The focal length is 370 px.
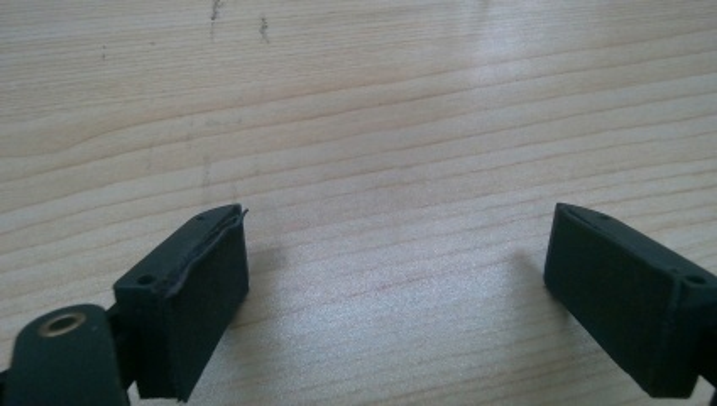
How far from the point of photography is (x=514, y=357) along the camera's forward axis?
0.301 ft

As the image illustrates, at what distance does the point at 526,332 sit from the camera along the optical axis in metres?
0.095

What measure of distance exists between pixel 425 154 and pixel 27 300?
12.2 cm

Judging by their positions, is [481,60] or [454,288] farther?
[481,60]

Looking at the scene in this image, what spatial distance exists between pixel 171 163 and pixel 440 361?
0.101 metres

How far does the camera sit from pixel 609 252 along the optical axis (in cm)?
7.0

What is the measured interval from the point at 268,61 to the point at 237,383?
0.112m

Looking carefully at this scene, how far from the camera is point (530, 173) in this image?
0.117 metres

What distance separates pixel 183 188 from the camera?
0.378 ft

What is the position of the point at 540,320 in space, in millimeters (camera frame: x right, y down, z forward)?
(48, 31, 96)

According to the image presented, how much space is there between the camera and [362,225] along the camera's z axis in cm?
10.9

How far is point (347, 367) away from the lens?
0.091 metres

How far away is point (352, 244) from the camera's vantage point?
0.349ft

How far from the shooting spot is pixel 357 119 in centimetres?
12.8

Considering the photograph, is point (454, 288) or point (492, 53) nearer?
point (454, 288)

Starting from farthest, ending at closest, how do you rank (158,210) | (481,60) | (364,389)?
(481,60), (158,210), (364,389)

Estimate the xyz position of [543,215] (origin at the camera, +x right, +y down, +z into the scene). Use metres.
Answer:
(0.056, 0.004, 0.110)

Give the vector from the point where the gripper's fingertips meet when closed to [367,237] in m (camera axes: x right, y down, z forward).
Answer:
(-0.008, 0.004, -0.005)

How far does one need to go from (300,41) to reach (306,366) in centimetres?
11.9

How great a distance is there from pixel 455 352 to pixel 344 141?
72 millimetres

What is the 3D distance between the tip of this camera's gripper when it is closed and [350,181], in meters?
0.019

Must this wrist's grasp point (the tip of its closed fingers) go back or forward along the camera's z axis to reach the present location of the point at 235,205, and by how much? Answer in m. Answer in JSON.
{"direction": "back", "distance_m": 0.025}

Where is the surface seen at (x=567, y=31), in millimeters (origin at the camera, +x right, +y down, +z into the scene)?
(86, -70, 148)

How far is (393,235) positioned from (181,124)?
3.27 inches

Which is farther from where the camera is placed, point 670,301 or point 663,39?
point 663,39

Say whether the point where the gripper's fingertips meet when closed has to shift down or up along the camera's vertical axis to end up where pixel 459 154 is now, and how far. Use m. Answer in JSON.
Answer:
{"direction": "up", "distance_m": 0.022}

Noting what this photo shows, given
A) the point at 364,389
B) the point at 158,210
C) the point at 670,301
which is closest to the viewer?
the point at 670,301
